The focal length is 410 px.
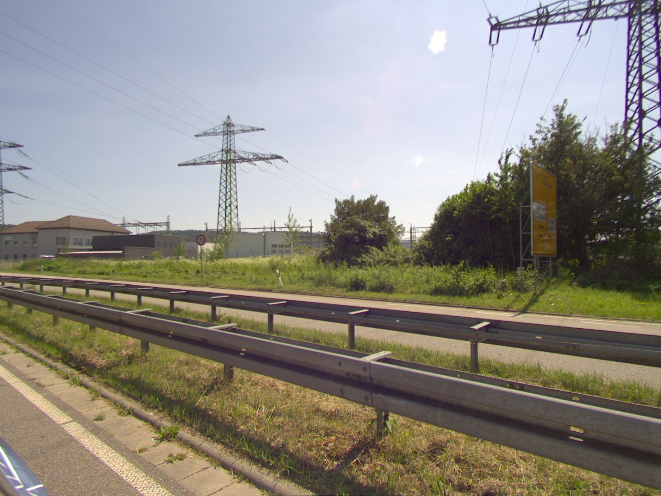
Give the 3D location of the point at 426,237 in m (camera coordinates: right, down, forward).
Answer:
(6.30, -0.68, 27.19)

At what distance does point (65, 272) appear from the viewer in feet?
158

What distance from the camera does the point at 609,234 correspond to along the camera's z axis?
21300 mm

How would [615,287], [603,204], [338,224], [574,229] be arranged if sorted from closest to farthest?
[615,287], [603,204], [574,229], [338,224]

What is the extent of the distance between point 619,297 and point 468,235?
34.6ft

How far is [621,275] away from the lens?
1855 centimetres

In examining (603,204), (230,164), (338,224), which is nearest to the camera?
(603,204)

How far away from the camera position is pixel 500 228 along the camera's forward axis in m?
25.6

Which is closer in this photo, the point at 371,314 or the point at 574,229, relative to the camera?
the point at 371,314

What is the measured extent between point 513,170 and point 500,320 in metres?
13.3

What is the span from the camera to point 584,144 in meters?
20.7

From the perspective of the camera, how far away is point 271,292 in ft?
73.8

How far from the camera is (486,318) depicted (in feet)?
39.6

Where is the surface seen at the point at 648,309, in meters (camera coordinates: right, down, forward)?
(9.98, 1.89, 13.00)

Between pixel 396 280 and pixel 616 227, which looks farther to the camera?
pixel 616 227

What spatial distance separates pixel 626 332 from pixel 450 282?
782cm

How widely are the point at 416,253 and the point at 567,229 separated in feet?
27.7

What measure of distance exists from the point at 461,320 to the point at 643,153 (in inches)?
664

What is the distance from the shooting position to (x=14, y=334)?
7562mm

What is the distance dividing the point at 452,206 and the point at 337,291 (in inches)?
433

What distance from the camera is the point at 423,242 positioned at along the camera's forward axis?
88.5 ft

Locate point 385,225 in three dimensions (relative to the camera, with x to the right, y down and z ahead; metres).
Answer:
(4.18, -1.67, 31.27)

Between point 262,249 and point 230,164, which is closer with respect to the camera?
point 262,249
